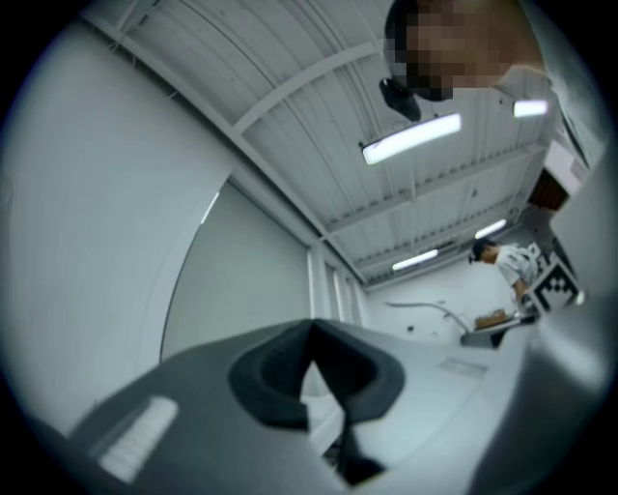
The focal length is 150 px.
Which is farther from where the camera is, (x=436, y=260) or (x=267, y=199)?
(x=436, y=260)

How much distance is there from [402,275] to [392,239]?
158.4 cm

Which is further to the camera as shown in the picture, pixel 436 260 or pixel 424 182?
pixel 436 260

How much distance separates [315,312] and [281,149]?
1920mm

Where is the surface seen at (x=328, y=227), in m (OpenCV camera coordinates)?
(0.311, -0.312, 2.325)

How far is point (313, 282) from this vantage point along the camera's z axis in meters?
1.933

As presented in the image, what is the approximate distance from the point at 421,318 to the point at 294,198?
4.385 metres

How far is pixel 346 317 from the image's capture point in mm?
2329

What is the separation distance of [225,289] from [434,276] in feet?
16.214

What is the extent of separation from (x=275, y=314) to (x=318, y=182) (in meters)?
1.564

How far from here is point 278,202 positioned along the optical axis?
160.5cm

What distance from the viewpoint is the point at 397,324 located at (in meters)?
3.450

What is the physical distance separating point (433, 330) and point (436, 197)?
3.396m

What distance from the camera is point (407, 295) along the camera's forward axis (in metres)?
3.656

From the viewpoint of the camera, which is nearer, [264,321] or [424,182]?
[264,321]

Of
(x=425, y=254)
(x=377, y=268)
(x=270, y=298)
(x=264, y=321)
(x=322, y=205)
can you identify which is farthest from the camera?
(x=377, y=268)

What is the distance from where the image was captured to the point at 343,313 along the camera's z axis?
7.783ft

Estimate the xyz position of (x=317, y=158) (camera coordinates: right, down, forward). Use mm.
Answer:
(86, -994, 1478)

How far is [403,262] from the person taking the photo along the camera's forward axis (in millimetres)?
3127

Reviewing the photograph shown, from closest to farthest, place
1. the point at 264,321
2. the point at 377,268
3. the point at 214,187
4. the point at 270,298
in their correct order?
the point at 214,187, the point at 264,321, the point at 270,298, the point at 377,268

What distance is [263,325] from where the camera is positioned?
1052 millimetres

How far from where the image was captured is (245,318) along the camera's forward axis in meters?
0.944

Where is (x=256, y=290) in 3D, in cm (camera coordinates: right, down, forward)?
(-43.8, 36.0, 113.4)
